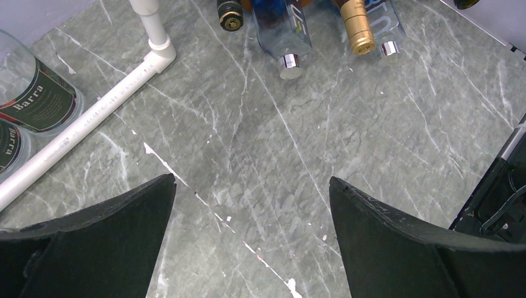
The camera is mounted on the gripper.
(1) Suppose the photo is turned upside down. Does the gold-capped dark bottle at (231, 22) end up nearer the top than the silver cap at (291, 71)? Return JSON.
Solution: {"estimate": "no"}
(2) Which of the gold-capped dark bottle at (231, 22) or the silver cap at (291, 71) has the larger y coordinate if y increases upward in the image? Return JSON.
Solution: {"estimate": "the gold-capped dark bottle"}
